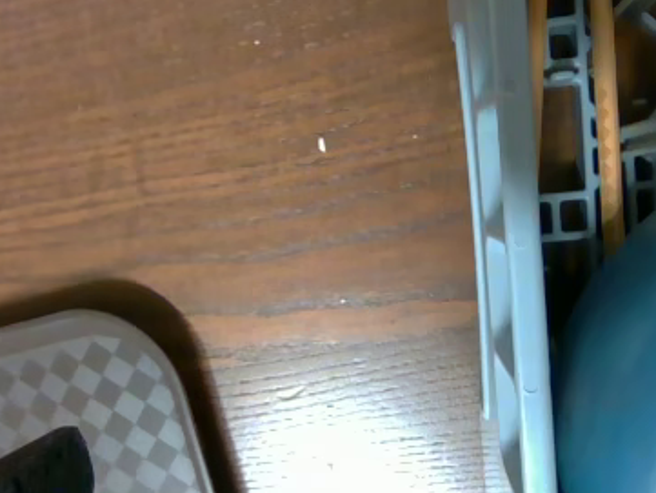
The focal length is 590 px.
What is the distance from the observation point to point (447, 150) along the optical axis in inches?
9.83

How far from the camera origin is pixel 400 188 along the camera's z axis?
25.5cm

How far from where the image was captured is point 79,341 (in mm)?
285

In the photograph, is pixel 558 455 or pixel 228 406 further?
pixel 228 406

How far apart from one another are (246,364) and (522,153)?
175mm

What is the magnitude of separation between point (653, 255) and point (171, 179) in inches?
7.90

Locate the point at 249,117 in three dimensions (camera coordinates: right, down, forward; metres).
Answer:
(-0.034, -0.057, 0.265)

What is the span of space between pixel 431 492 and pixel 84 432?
0.169m

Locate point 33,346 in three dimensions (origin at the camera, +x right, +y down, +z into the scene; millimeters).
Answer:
(-141, 48, 290)

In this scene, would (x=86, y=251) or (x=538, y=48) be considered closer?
(x=538, y=48)

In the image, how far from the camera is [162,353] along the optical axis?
0.276 m

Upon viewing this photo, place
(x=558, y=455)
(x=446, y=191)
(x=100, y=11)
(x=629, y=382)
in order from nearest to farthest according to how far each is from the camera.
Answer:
(x=629, y=382), (x=558, y=455), (x=446, y=191), (x=100, y=11)

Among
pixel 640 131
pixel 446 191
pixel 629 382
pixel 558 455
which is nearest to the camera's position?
pixel 629 382

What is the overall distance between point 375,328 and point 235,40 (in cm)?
14.1

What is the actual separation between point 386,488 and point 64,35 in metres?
0.255

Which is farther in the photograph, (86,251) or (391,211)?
(86,251)

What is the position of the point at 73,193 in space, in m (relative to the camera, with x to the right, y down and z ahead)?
(-0.119, -0.025, 0.284)

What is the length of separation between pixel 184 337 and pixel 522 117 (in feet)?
0.634

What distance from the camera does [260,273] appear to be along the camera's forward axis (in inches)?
10.65

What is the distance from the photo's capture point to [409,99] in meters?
0.251

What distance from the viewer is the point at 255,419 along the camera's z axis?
27.8 centimetres

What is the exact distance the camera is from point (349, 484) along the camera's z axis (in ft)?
0.893

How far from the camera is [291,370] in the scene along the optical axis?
27.2 cm
